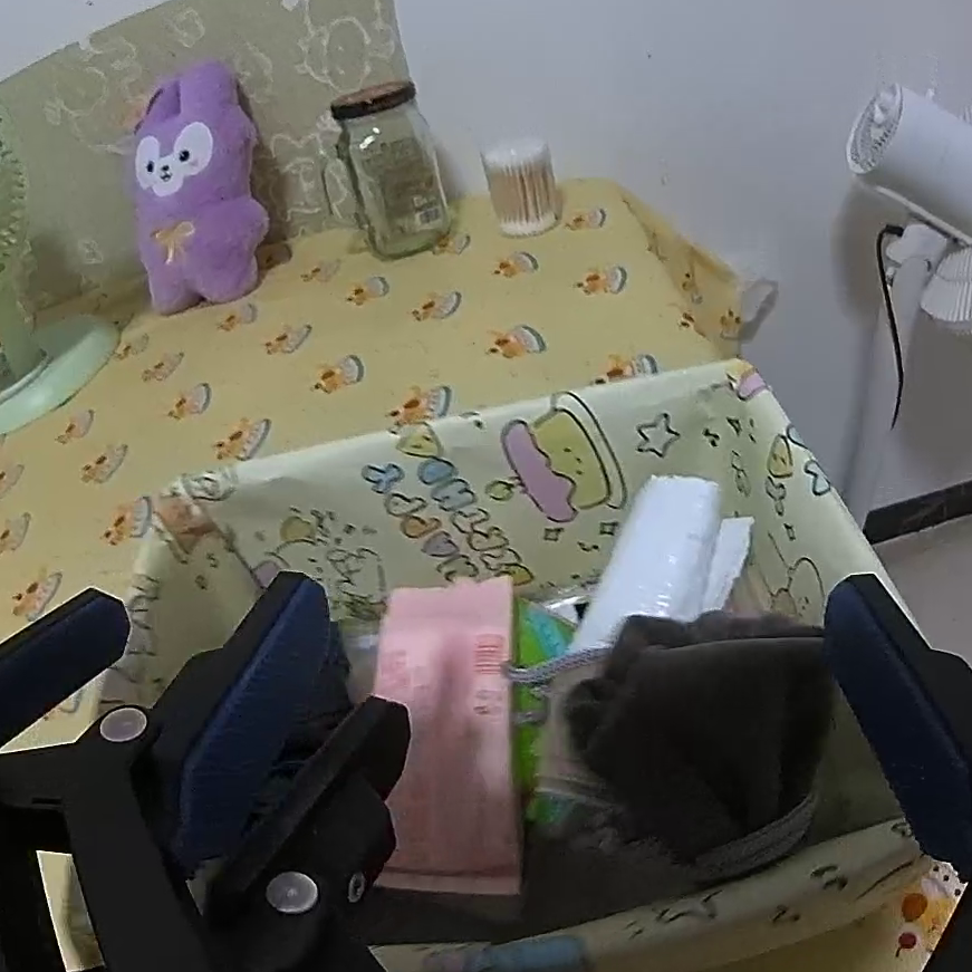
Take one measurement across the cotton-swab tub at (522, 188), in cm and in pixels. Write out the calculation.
True span ≈ 5.6 cm
Edge pixels: (490, 197), (556, 179)
Span in the image = √((556 − 490)² + (197 − 179)²) = 68 px
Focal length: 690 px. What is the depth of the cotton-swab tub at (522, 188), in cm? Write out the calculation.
Depth = focal length × true span / span in the image = 690 × 5.6 / 68 = 56.8 cm
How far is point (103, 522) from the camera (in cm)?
33.9
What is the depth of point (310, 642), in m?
0.103
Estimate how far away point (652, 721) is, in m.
0.106
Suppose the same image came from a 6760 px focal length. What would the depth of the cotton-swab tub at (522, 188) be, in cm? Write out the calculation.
Depth = focal length × true span / span in the image = 6760 × 5.6 / 68 = 556.7 cm
